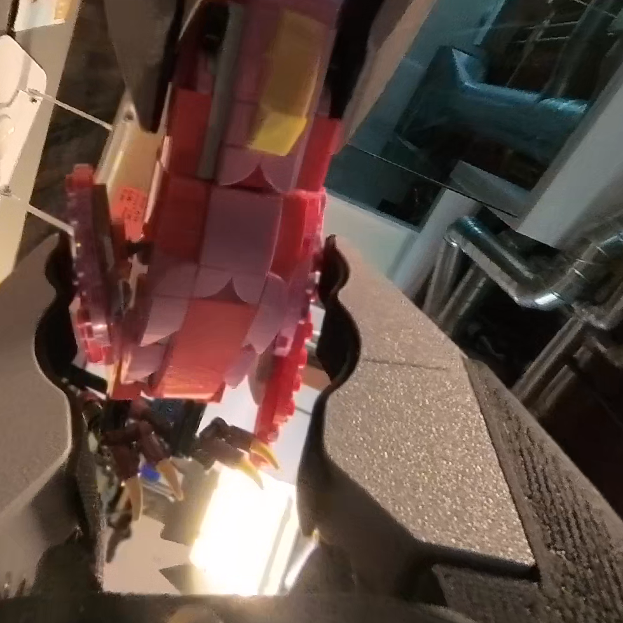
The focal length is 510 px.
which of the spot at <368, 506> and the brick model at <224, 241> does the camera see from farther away the brick model at <224, 241>
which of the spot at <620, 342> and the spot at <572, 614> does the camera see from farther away the spot at <620, 342>
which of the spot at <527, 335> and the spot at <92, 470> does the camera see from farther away the spot at <527, 335>
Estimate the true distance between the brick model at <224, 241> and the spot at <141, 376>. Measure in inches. 1.7 inches
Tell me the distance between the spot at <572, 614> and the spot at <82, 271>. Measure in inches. 3.8 inches
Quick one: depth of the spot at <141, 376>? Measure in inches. 4.9 inches
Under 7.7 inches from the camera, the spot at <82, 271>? yep
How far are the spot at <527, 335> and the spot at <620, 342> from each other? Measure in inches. 28.8 inches
